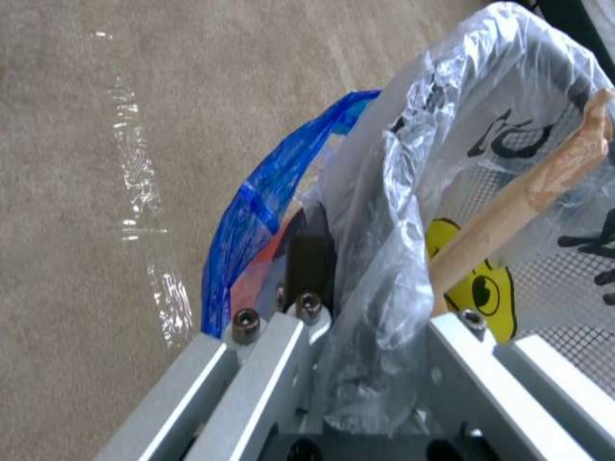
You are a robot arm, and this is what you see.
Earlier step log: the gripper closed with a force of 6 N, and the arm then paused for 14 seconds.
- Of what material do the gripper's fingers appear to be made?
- Silver-coloured metal
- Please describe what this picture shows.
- A gripper with silver fingers is positioned at the edge of a mesh bin lined with clear plastic, which contains a long brown item and stands beside a blue bag on a brownish carpet.
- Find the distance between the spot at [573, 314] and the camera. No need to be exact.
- 21 cm
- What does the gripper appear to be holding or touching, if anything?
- Clear plastic bag material
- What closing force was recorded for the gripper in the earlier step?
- The recorded closing force was 6 N.
